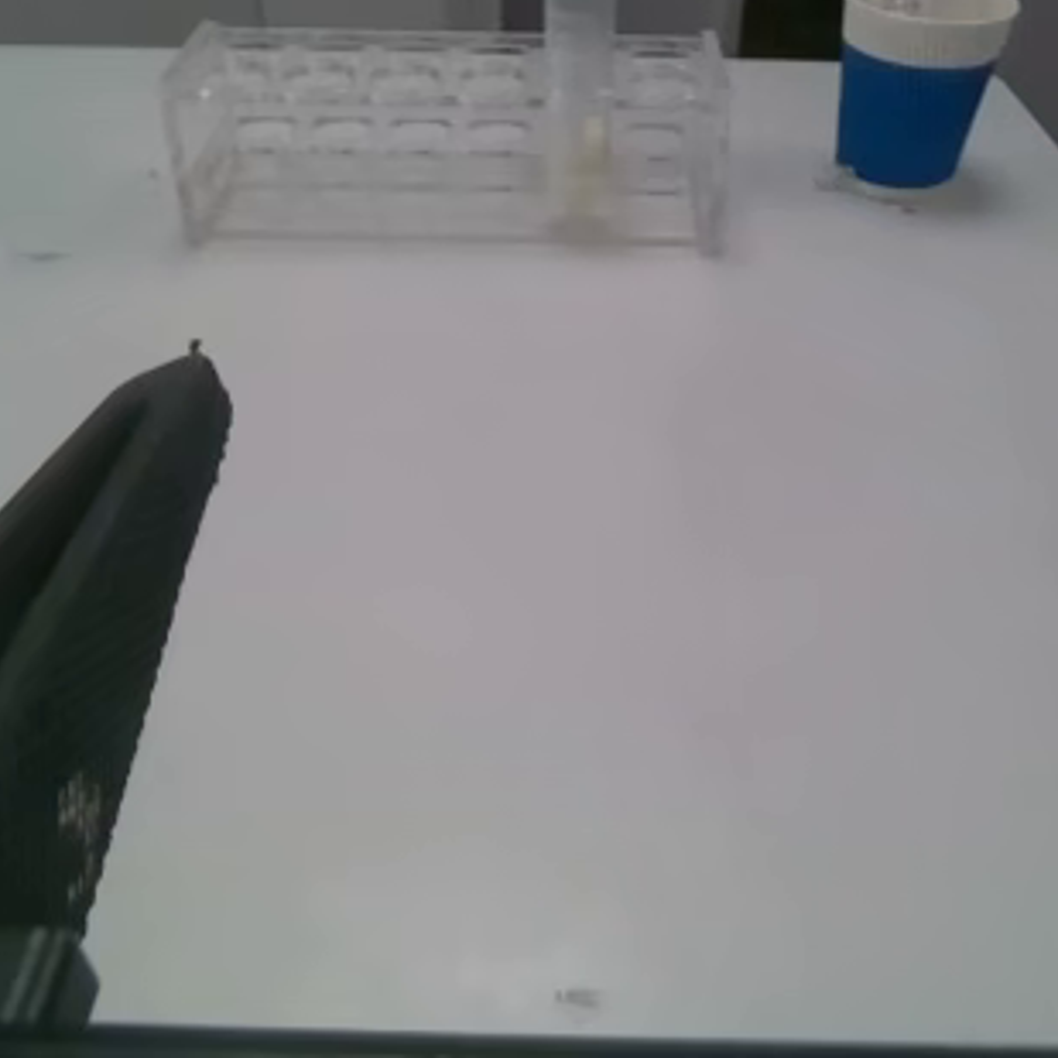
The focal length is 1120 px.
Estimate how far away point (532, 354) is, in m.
0.431
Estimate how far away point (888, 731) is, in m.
0.300
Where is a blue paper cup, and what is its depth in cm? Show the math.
Pixel: (919, 59)
Edges: (843, 78), (983, 84)
Size in pixels = √((983 − 843)² + (84 − 78)²) = 140 px
Actual size ≈ 6.2 cm
Depth = focal length × actual size ÷ size in pixels = 1120 × 6.2 ÷ 140 = 49.6 cm
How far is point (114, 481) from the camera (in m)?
0.098
